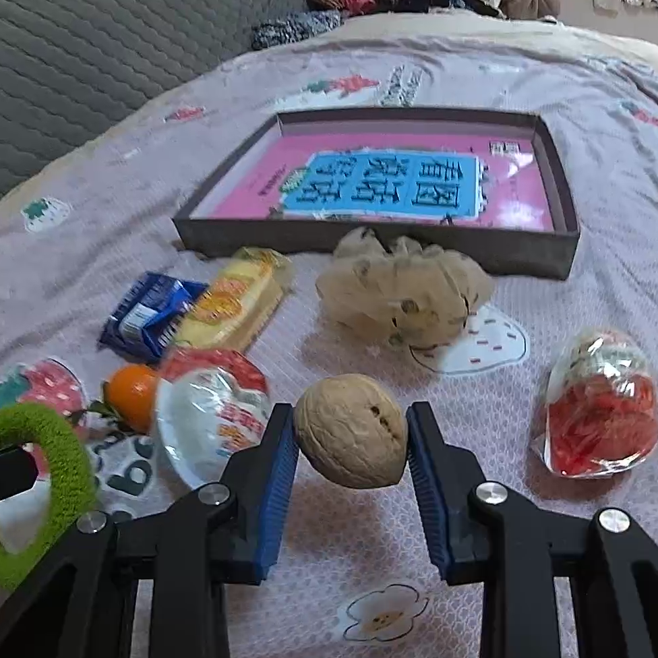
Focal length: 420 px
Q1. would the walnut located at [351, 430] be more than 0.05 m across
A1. nope

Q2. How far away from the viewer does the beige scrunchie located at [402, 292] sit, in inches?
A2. 6.8 in

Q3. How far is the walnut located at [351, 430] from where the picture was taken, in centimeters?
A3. 10.1 cm

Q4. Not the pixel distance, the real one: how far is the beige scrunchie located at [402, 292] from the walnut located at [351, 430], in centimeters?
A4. 8.3 cm

